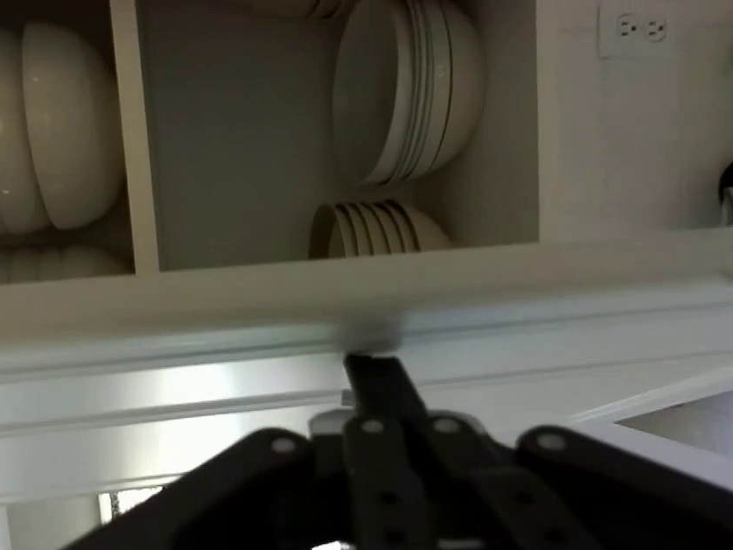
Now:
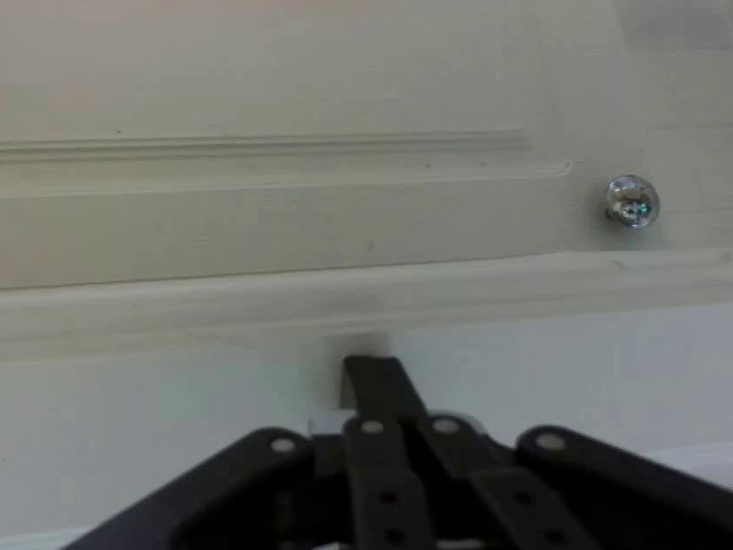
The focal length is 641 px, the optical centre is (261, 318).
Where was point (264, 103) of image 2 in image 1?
out of view
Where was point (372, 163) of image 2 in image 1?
out of view
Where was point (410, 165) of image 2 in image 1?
out of view
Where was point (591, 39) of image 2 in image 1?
out of view
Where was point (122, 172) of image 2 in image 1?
out of view
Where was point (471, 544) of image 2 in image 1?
on the gripper
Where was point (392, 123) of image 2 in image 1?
out of view
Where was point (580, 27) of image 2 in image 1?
out of view
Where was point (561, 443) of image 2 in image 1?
on the gripper
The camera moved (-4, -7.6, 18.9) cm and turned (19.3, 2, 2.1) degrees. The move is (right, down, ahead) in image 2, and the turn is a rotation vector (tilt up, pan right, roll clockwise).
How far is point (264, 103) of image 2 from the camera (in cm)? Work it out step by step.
Match in image 1: out of view, so can't triangulate
Estimated depth ≈ 34.1 cm
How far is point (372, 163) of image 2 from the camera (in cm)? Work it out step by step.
Match in image 1: out of view, so can't triangulate
Estimated depth ≈ 34.6 cm
